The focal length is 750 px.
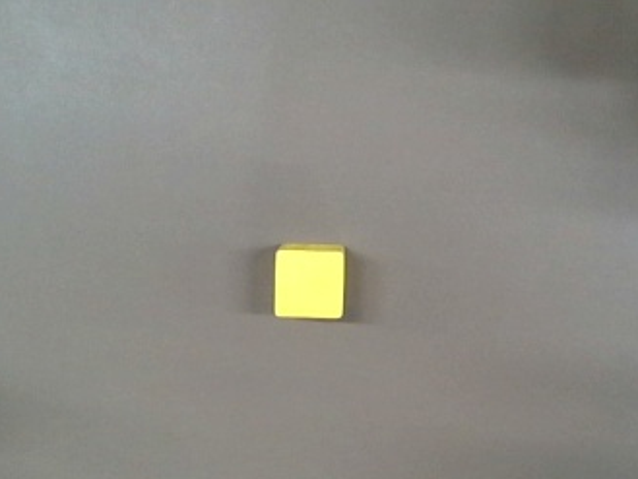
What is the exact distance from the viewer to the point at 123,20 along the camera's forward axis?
582 millimetres

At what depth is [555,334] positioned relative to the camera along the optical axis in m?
0.592

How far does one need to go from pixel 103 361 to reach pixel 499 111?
0.371 metres

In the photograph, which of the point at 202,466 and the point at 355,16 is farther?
the point at 202,466

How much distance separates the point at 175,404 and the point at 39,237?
0.171 meters

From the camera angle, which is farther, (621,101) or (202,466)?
(202,466)

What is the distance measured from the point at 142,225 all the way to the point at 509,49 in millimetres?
314

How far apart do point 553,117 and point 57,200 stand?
1.284 ft

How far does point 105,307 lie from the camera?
0.604 m

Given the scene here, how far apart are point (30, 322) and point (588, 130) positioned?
467 millimetres

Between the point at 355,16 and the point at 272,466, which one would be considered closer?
the point at 355,16

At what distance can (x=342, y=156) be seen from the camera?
1.921ft

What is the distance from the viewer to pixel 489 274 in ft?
1.934

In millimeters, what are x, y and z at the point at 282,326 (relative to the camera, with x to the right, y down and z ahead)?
(-29, 70, 600)

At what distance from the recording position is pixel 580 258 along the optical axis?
0.585 m

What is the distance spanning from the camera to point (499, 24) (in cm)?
57.1

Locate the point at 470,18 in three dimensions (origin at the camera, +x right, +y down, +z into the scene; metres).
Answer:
(0.114, -0.166, 0.572)

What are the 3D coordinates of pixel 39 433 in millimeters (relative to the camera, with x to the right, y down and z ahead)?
(-231, 161, 617)

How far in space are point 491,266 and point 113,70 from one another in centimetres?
33.0

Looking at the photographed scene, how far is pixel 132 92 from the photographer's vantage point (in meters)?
0.587

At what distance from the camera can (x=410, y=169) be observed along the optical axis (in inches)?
23.00
